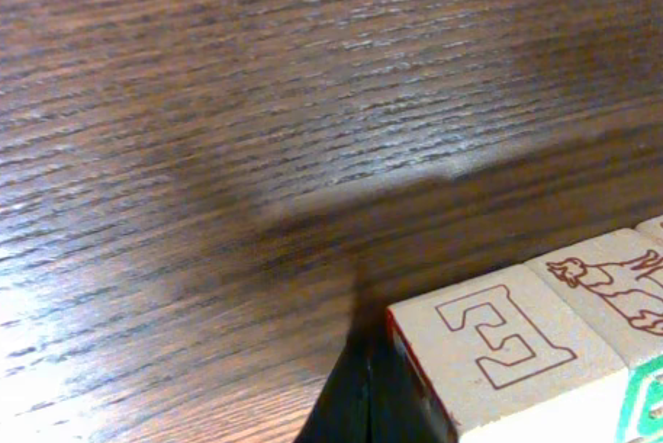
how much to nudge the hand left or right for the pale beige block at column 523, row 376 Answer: Right by 2.5 cm
